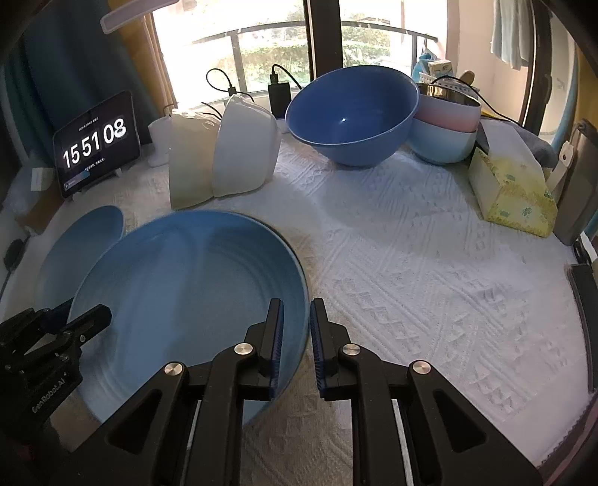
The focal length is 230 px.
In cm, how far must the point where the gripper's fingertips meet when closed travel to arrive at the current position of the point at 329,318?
3.6

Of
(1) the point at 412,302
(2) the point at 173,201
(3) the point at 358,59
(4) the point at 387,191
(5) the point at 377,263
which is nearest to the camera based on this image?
(1) the point at 412,302

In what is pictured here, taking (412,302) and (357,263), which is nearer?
(412,302)

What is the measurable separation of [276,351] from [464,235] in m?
0.21

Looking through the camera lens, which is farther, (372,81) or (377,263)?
(372,81)

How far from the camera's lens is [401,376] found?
64 millimetres

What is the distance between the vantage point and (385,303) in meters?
0.15

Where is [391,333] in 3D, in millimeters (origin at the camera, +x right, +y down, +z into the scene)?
(65, 61, 139)

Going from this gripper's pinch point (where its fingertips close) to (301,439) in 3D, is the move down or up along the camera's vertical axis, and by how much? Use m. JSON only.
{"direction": "down", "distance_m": 0.079}

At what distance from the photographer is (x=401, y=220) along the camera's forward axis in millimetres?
206

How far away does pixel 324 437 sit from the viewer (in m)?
0.10

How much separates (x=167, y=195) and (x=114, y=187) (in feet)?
0.58

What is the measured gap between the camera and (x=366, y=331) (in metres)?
0.14

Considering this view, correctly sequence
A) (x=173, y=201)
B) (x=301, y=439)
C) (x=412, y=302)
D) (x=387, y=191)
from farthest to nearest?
(x=387, y=191) → (x=173, y=201) → (x=412, y=302) → (x=301, y=439)

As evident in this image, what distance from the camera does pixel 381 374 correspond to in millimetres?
62

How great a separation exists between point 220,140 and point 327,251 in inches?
5.29

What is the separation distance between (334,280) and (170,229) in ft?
0.48

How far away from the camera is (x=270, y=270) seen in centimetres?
15.0

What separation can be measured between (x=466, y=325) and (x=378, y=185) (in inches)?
6.92

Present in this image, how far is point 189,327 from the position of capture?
13.4 cm

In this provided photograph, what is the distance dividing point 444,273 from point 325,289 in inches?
3.99

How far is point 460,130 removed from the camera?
19.9 cm

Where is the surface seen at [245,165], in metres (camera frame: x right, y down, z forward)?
(-0.047, -0.074, 0.203)

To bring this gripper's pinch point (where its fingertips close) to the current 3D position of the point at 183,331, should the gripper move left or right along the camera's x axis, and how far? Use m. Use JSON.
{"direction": "left", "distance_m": 0.076}

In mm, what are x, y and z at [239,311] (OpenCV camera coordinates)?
(-36, 43, 139)

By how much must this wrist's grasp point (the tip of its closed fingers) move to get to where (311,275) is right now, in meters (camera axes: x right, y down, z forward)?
(0.011, -0.012, 0.049)

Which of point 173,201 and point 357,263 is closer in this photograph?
point 357,263
